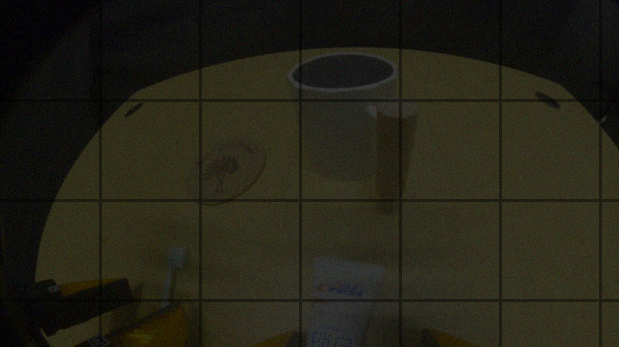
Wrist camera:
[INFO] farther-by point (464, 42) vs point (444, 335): 34 cm
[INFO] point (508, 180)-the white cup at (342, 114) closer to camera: the white cup at (342, 114)
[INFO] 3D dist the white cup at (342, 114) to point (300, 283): 14 cm
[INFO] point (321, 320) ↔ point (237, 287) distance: 8 cm
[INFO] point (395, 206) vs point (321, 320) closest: point (321, 320)
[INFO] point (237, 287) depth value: 17 cm
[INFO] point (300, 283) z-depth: 17 cm
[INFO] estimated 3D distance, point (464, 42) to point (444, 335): 65 cm
